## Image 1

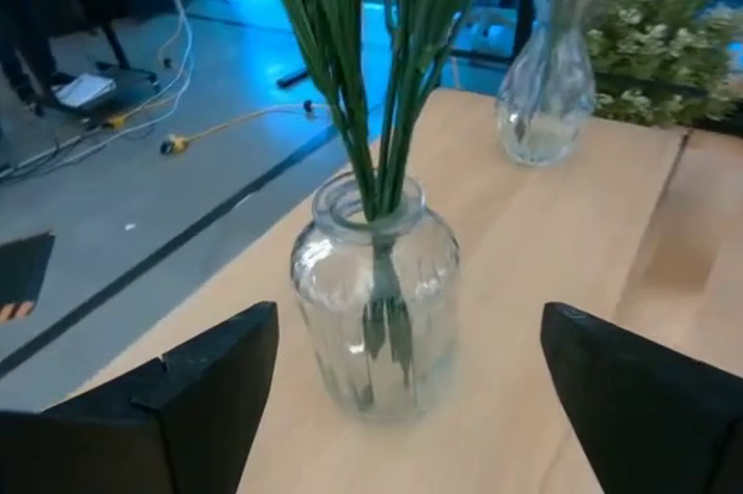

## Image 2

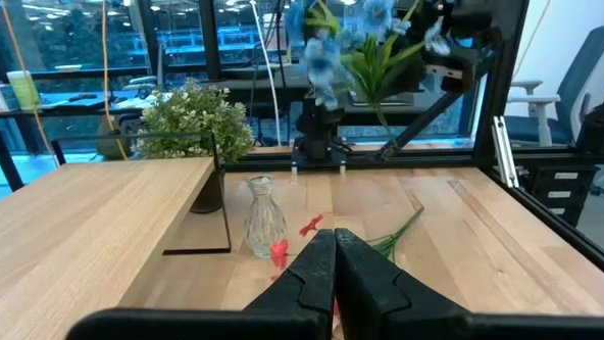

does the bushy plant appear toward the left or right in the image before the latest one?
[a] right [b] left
a
